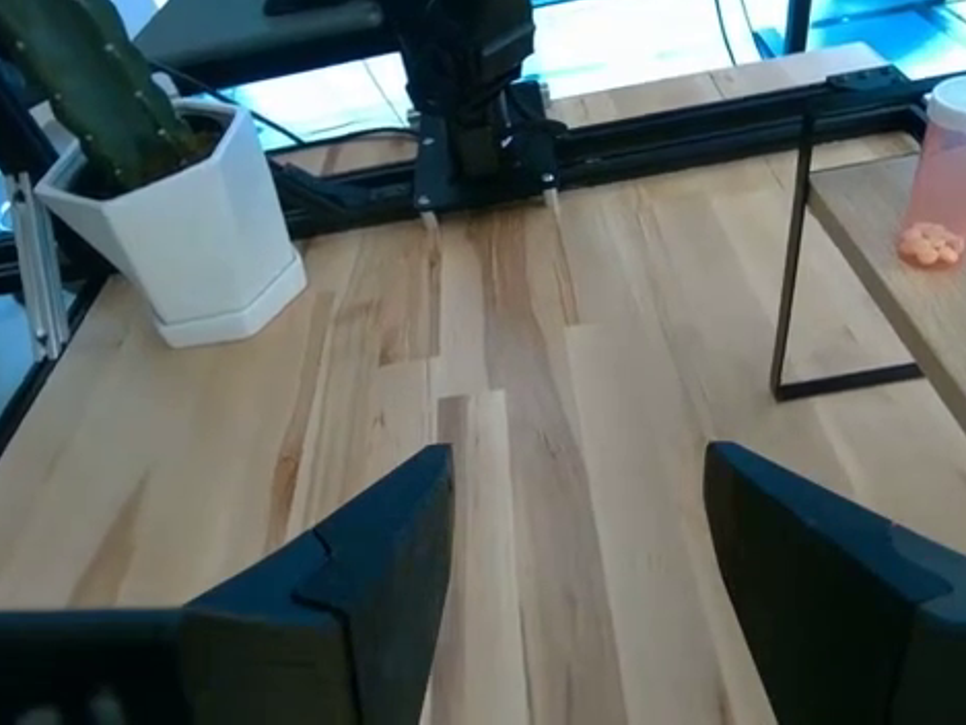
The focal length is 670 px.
Suppose a toy car drives from the plant pot at [190, 233] straight to the photo's left side. Does it have to cross the middle of the photo?
no
Does the right side of the frame lie nearer to the green plant than the left side does?
no
